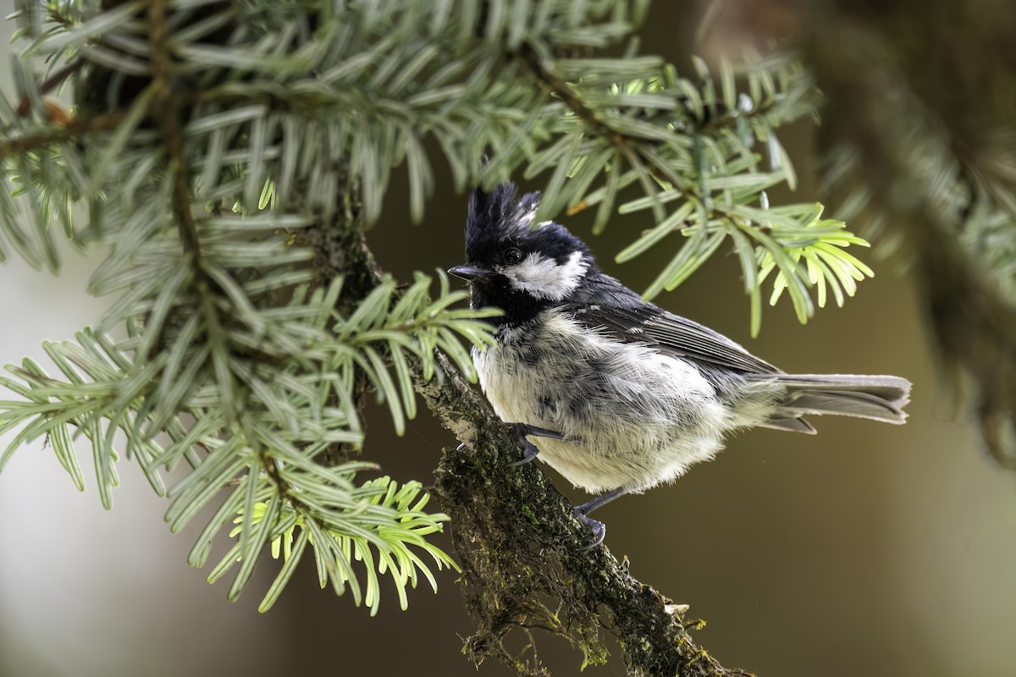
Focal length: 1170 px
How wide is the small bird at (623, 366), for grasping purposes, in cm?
about 4.9cm
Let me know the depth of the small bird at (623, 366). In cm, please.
about 25.3cm
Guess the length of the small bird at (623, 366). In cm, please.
about 10.4cm
